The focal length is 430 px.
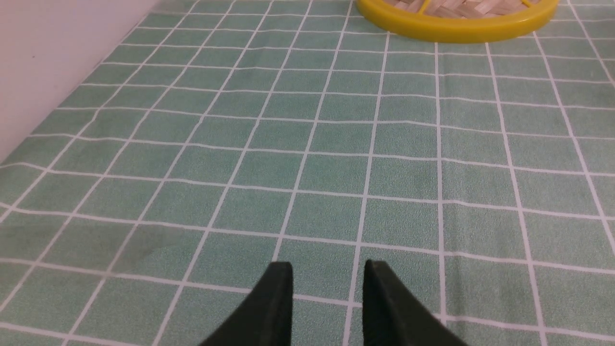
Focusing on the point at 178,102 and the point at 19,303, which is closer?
the point at 19,303

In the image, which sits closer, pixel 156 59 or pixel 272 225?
pixel 272 225

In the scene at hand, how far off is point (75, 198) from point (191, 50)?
231 millimetres

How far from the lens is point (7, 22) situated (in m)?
0.379

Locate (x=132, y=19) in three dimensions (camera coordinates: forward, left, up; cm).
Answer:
(54.8, 22.4, 19.9)

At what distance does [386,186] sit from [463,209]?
0.055 meters

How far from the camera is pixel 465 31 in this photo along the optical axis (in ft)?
1.466

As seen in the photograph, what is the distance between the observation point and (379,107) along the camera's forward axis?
38.8 cm

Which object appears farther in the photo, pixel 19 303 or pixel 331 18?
pixel 331 18

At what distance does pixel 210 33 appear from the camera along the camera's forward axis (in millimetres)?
518

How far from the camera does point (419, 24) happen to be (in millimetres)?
456

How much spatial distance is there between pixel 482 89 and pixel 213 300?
0.300 meters

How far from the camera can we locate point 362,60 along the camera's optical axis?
451 mm

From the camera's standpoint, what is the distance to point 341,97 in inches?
15.86

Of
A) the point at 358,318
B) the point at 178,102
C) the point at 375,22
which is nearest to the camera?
the point at 358,318

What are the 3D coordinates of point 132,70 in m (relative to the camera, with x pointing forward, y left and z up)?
(0.461, 0.189, 0.113)

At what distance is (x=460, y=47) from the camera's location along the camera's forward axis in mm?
455

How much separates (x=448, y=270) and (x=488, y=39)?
29.7 centimetres

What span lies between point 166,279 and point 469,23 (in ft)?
1.246

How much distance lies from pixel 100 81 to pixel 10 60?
8.2 centimetres

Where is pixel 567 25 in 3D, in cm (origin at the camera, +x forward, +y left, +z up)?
(48.2, -28.3, 16.9)

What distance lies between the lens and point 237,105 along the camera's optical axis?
0.402 metres

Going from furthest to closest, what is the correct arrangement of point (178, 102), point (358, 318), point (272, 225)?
point (178, 102), point (272, 225), point (358, 318)
